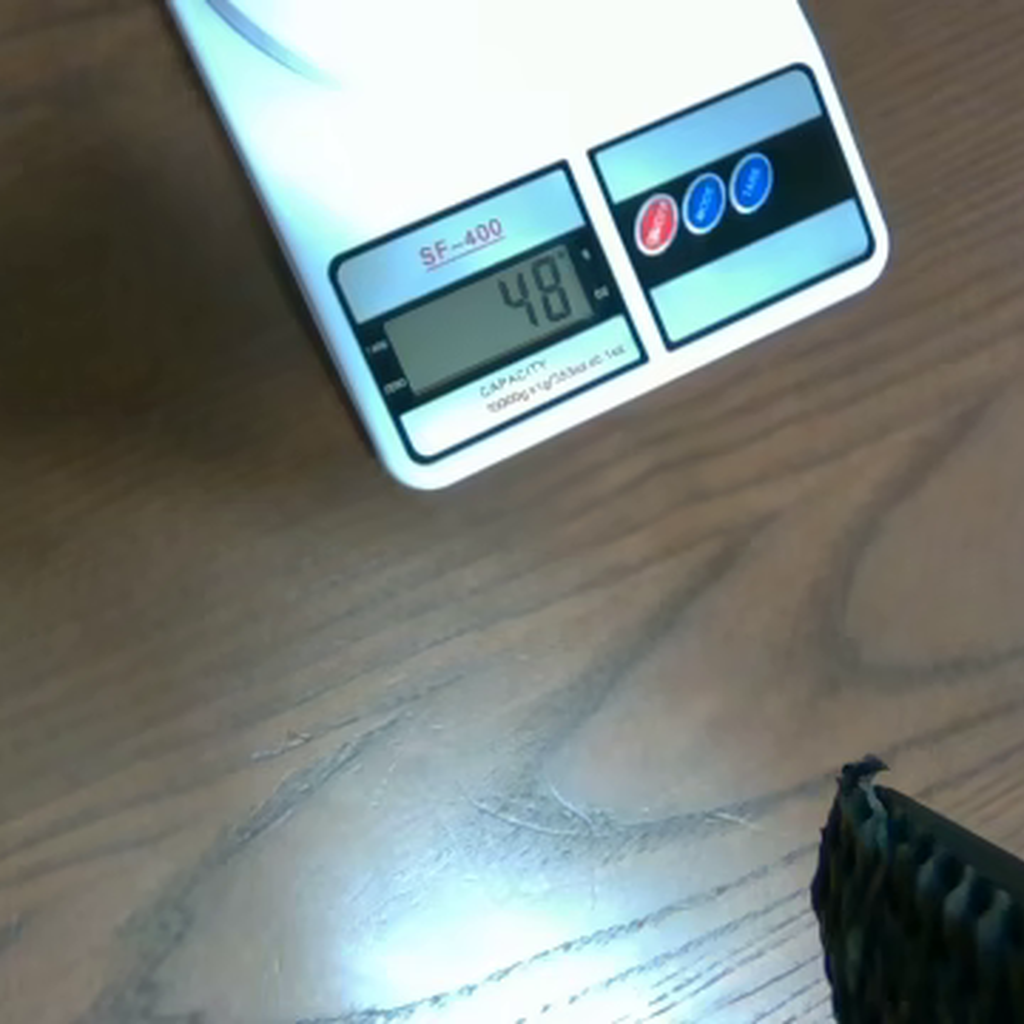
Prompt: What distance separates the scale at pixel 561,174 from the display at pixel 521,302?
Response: It's about 34 mm.

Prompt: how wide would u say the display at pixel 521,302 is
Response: 19 mm or so.

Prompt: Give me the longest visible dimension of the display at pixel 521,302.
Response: I'd guess 50 mm.

